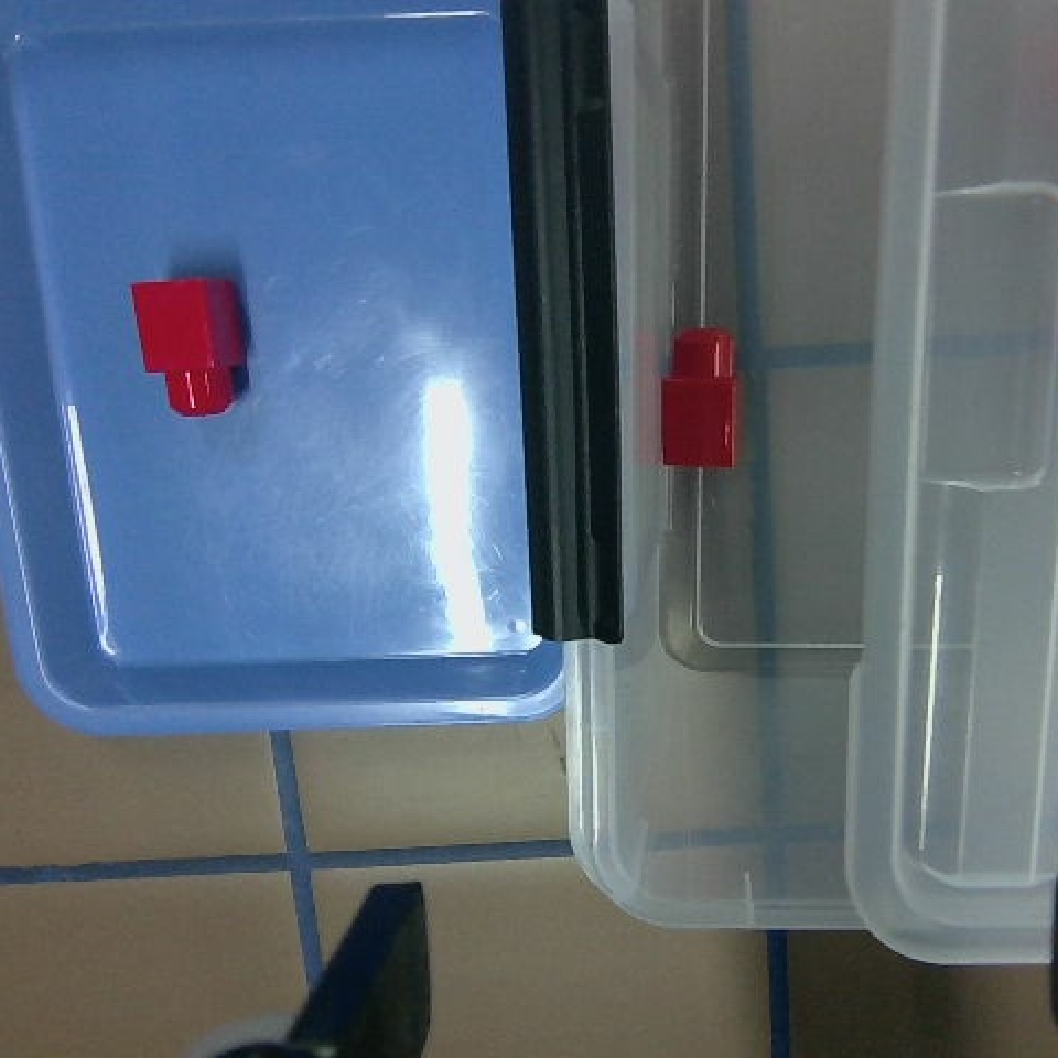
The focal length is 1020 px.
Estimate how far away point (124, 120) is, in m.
0.439
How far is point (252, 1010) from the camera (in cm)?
54.2
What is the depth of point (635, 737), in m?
0.333
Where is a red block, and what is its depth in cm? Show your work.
Pixel: (190, 318)
Edge pixels: (184, 280), (199, 416)
Span in the image = √((199 - 184)² + (416 - 280)²) = 137 px
True span ≈ 5.8 cm
Distance from the camera = focal length × true span / span in the image = 1020 × 5.8 / 137 = 43.2 cm
